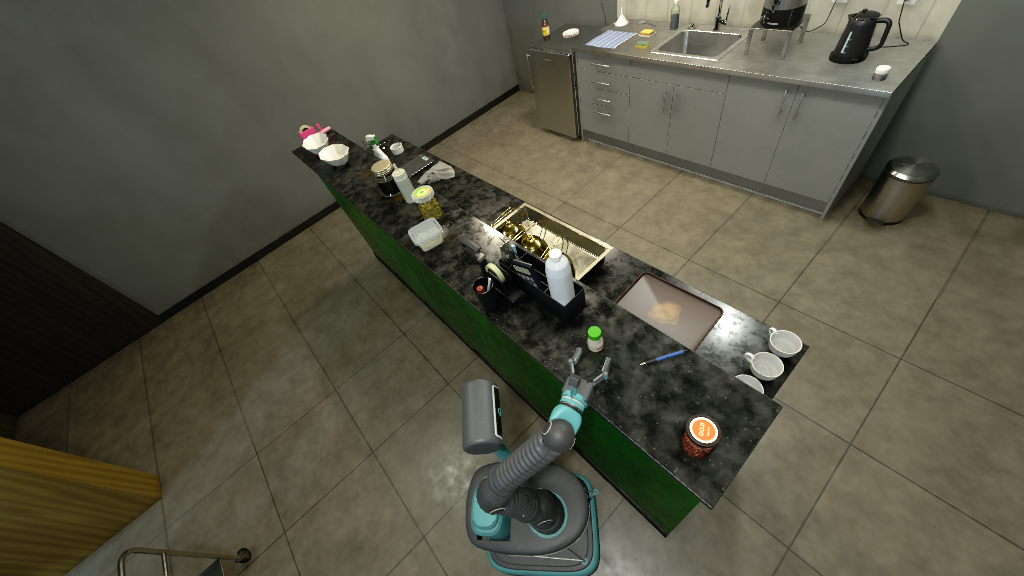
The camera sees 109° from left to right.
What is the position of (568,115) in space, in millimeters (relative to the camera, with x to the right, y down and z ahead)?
(569, -1737, 3728)

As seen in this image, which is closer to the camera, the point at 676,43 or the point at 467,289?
the point at 467,289

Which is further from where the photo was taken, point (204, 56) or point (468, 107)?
point (468, 107)

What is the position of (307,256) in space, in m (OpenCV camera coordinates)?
(-2.037, -0.314, 3.687)

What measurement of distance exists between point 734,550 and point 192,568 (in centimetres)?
284.8

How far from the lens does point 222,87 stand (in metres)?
3.024

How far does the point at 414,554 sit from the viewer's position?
1.890 meters

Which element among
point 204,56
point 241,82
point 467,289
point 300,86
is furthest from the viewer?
point 300,86

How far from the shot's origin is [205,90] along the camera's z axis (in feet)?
9.731

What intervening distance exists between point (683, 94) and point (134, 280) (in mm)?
4821

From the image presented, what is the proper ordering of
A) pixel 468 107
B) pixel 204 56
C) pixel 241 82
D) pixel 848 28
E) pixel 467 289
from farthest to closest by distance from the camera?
pixel 468 107 > pixel 241 82 > pixel 204 56 > pixel 848 28 > pixel 467 289

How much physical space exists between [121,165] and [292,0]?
187.6 cm

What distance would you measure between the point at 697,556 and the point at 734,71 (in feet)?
9.041

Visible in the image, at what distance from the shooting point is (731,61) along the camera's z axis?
96.58 inches

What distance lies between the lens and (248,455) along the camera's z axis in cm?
245.0

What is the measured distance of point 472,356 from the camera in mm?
2547

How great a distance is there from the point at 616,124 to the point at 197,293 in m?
4.323

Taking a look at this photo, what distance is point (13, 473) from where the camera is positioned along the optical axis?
1.814m

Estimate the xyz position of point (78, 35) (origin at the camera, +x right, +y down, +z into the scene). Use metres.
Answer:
(-2.857, -1.664, 2.440)

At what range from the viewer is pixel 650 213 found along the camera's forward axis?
302.2 cm

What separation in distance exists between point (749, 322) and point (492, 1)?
450.6 cm

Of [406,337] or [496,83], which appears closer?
[406,337]

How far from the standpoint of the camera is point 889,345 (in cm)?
201.2
